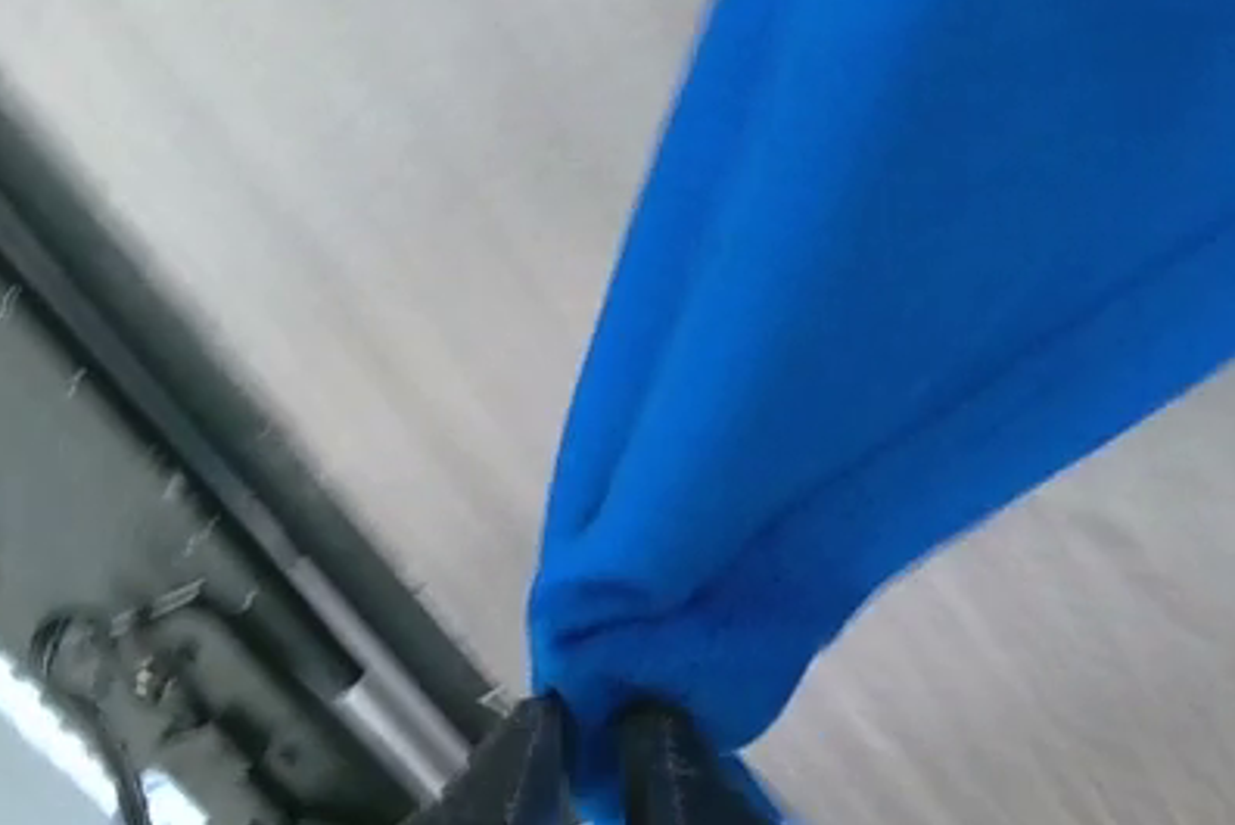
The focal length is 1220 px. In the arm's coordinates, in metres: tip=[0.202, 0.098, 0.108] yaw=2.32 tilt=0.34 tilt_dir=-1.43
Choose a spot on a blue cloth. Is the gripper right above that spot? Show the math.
Blue cloth: at (1049, 113)
Where the gripper would land: (600, 728)
Offset right in the picture ≈ 0.041 m
Offset up in the picture ≈ 0.050 m
Picture right, in the arm's axes = (cos(yaw), sin(yaw)) = (cos(2.32), sin(2.32)) = (-0.681, 0.732)
Picture up, in the arm's axes = (-sin(yaw), cos(yaw)) = (-0.732, -0.681)
Move = offset right · picture right + offset up · picture up = 0.041 · (-0.681, 0.732) + 0.050 · (-0.732, -0.681) = (-0.065, -0.004) m
New position = tip + move = (0.202, 0.098) + (-0.065, -0.004) = (0.137, 0.094) m
Length of the move = √((-0.065)² + (-0.004)²) = 0.065 m
Lined up (within 0.02 m)? 0.065 ≥ 0.02, so no
